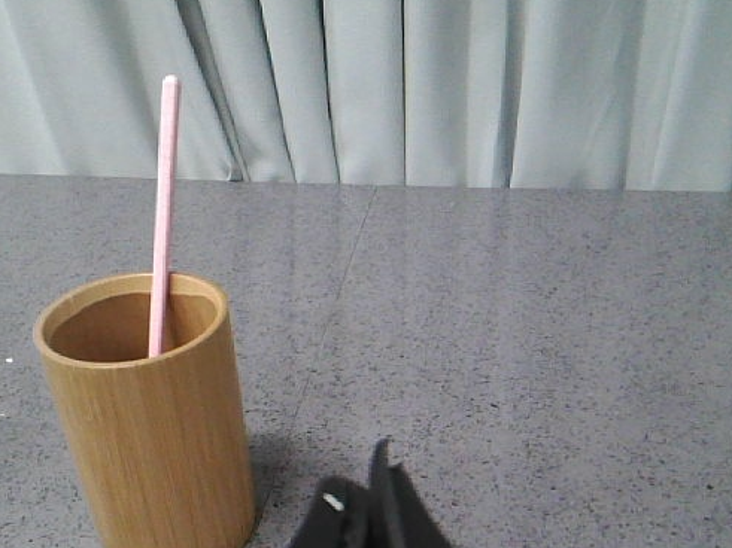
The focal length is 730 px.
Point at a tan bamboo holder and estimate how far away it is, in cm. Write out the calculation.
Pixel: (155, 435)
Edge pixels: (68, 440), (242, 416)
Size in the image = √((242 − 68)² + (440 − 416)²) = 176 px
Real size ≈ 7.6 cm
Distance from the camera = focal length × real size ÷ size in the image = 730 × 7.6 ÷ 176 = 31.5 cm
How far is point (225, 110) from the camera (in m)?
0.764
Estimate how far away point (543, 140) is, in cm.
73.0
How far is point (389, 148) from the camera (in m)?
0.757
